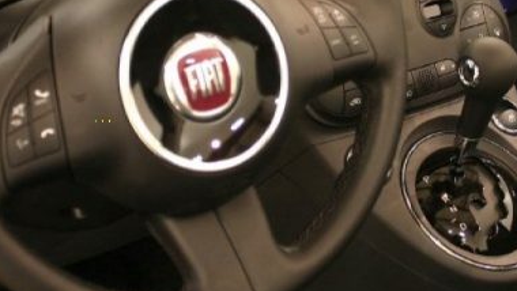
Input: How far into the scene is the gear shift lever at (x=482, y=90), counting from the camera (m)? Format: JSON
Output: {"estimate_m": 1.369}
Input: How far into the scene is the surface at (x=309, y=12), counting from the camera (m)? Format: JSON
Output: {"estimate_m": 1.187}
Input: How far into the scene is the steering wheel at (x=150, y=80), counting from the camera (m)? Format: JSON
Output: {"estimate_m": 1.123}
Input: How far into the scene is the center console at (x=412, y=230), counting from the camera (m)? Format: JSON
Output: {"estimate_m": 1.404}
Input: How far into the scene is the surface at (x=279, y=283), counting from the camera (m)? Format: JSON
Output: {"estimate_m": 1.163}
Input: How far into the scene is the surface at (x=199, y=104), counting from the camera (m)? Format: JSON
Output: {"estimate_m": 1.127}
